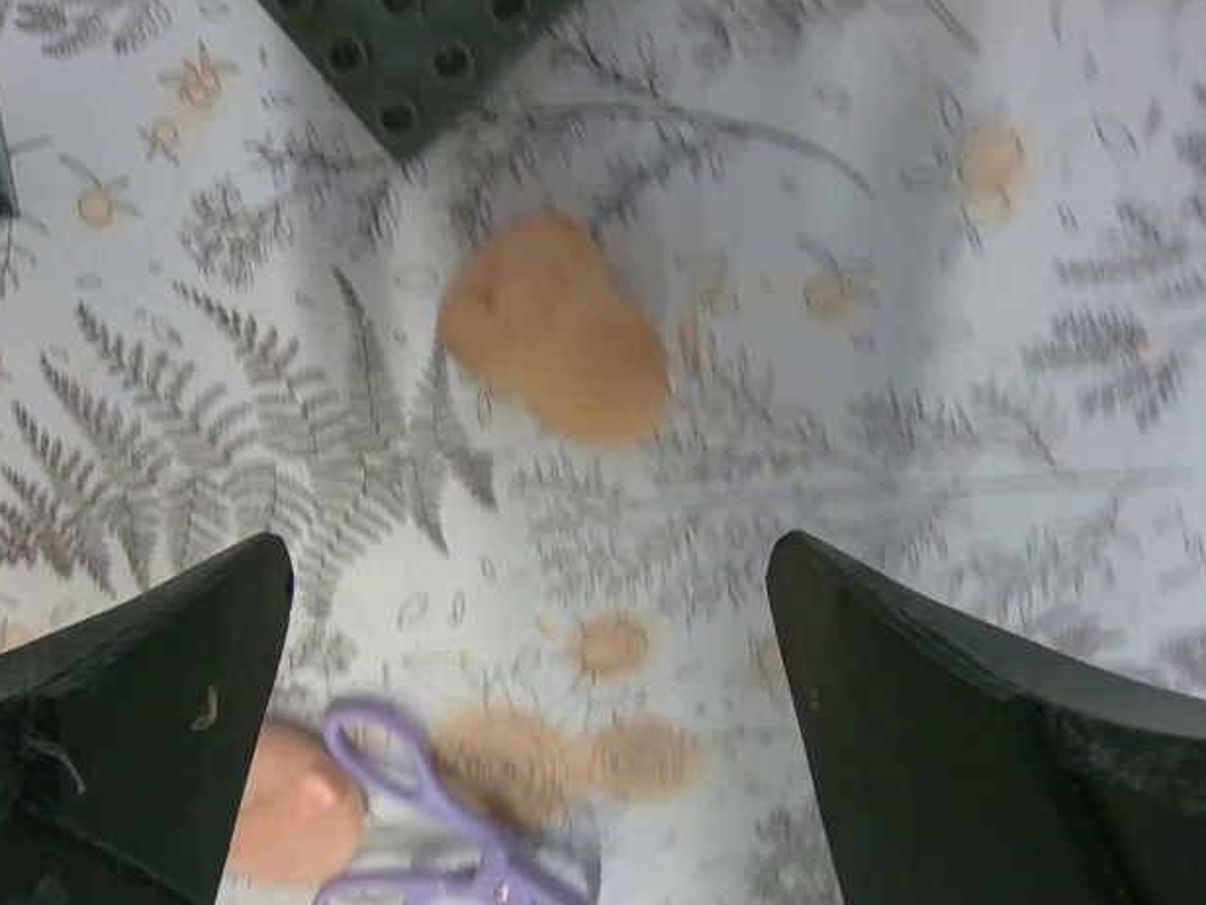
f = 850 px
Q: The peach egg-shaped sponge at (556,351) — how wide is it in reality, in centimetres? Tell me briefly.
A: Approximately 3.4 centimetres.
Q: Figure out the length of the peach egg-shaped sponge at (556,351). Use centimetres. Tell me briefly.
A: It comes to about 5.1 centimetres.
Q: How far into the scene is the peach egg-shaped sponge at (556,351), counting from the camera, in centimetres? Tell me briefly.
A: Approximately 17.0 centimetres.
